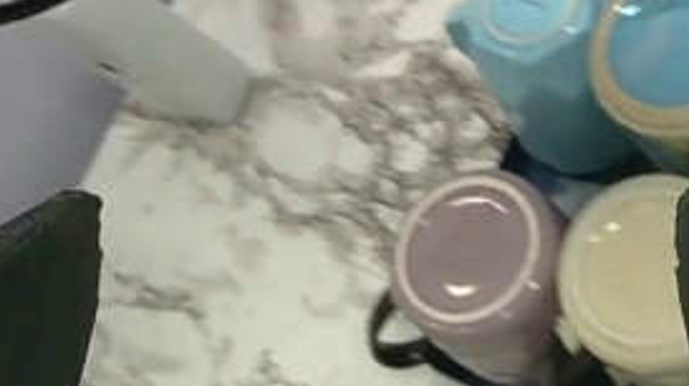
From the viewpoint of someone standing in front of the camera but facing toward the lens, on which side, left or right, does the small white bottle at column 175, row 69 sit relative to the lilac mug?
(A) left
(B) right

B

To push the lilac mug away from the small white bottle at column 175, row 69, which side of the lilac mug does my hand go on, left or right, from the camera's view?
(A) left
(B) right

A

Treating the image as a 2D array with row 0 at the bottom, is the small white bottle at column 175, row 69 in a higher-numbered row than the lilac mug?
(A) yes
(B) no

A

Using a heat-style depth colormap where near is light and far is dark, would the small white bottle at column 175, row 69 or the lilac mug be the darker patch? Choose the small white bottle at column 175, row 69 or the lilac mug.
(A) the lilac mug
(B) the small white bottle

B

